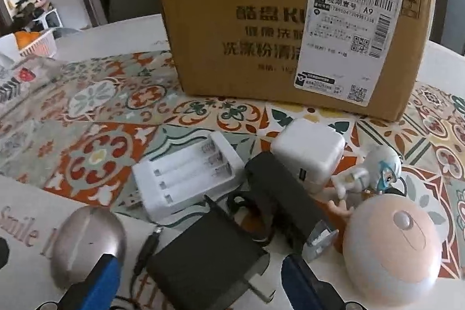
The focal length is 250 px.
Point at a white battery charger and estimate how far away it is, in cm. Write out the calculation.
Pixel: (185, 174)
Endpoints: (140, 196), (237, 153)
Span in pixels = sqrt((237 - 140)^2 + (196 - 153)^2) = 106 px
True span: about 7.4 cm
Depth = focal length * true span / span in pixels = 250 * 7.4 / 106 = 17.5 cm
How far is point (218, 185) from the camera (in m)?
0.174
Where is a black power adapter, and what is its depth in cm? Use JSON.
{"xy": [209, 269], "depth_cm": 11.5}
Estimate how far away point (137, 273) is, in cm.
15.3
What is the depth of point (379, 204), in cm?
12.1
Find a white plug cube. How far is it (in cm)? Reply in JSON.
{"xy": [308, 149], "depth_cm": 15.3}
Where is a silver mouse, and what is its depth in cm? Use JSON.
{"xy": [88, 246], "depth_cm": 13.7}
